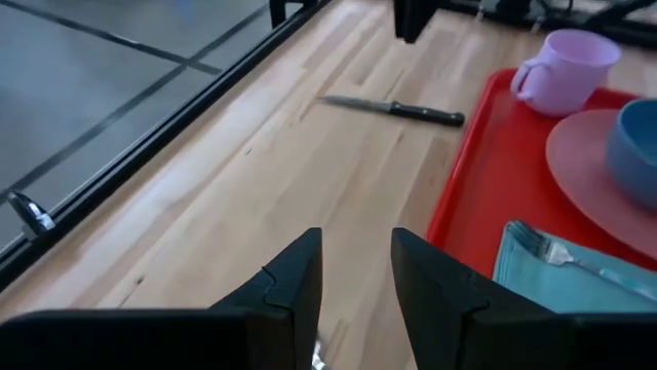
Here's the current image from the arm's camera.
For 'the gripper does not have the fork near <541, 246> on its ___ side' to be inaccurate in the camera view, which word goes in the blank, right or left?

right

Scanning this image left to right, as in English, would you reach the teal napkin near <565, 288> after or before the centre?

after

